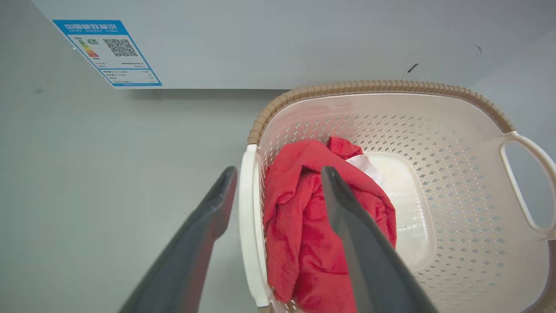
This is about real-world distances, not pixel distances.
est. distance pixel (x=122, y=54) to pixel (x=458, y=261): 0.489 m
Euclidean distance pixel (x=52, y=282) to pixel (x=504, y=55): 0.692 m
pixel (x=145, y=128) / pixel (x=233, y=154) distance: 0.143 m
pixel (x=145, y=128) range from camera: 0.324 m
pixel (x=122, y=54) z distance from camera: 0.247 m
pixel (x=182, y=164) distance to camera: 0.315 m
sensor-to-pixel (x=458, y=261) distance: 0.260 m
